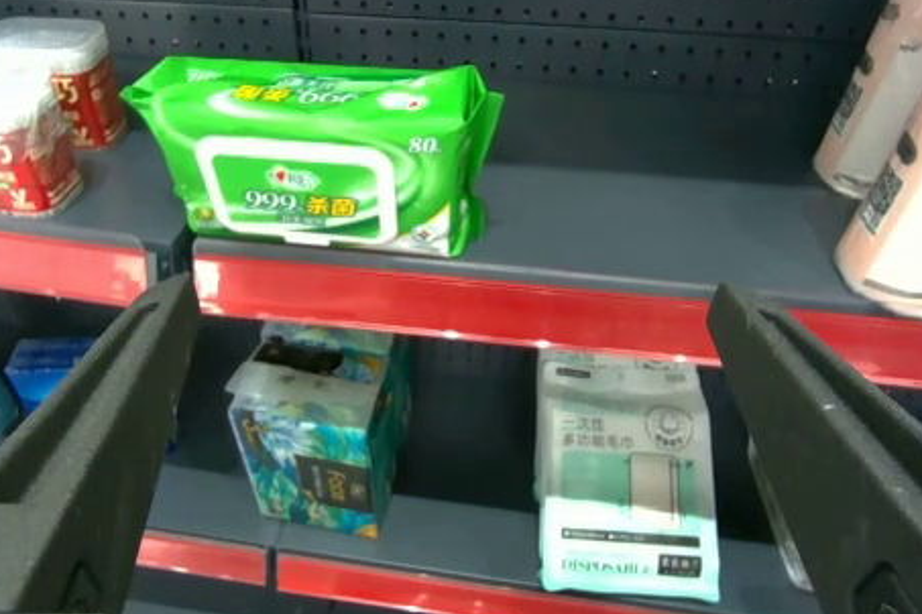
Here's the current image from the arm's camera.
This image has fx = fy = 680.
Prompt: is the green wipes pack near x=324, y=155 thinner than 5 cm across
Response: No.

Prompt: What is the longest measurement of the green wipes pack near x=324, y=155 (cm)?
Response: 18.0

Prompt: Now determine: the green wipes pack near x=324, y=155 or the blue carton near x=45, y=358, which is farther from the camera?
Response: blue carton

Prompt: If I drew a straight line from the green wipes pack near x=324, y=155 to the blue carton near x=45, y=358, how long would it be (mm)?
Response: 487

